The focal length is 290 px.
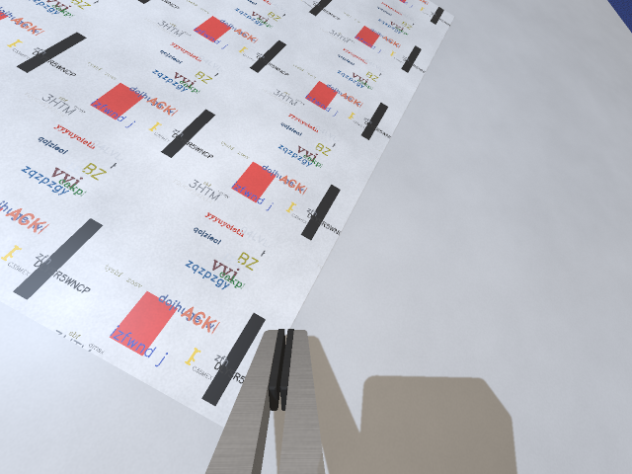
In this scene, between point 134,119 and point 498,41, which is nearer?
point 134,119

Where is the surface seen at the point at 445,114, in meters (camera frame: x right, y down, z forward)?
(0.079, -0.075, 0.177)

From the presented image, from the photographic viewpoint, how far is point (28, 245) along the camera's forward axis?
0.314ft

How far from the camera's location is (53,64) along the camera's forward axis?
0.123 meters

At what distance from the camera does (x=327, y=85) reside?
160 millimetres

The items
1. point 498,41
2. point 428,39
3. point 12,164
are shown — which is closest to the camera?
point 12,164

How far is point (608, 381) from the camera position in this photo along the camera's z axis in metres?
0.133

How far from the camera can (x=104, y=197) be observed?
4.23 inches

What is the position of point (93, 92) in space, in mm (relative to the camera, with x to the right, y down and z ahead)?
(-94, -61, 122)

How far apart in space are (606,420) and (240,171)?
0.191 m

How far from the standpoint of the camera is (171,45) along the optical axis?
0.142 meters

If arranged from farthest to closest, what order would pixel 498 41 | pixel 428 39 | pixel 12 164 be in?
1. pixel 498 41
2. pixel 428 39
3. pixel 12 164

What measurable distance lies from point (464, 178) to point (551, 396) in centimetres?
10.8

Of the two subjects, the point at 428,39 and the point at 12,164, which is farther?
the point at 428,39

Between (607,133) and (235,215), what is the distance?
0.905ft

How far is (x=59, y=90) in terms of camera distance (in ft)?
0.390

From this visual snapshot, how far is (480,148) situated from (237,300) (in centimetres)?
16.1

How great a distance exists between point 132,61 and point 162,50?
0.60 inches

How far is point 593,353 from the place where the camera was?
0.137 m

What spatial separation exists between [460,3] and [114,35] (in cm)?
25.1

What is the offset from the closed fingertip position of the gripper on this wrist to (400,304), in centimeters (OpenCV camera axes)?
(4.5, -0.6, 2.2)

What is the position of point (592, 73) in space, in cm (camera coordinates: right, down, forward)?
(23.5, -13.9, 24.7)

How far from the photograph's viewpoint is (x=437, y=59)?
19.6cm

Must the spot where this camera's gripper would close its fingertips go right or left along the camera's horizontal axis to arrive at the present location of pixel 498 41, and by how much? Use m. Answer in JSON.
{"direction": "right", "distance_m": 0.151}

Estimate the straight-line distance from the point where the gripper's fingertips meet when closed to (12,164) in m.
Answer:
0.115

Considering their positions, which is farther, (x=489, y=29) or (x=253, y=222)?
(x=489, y=29)
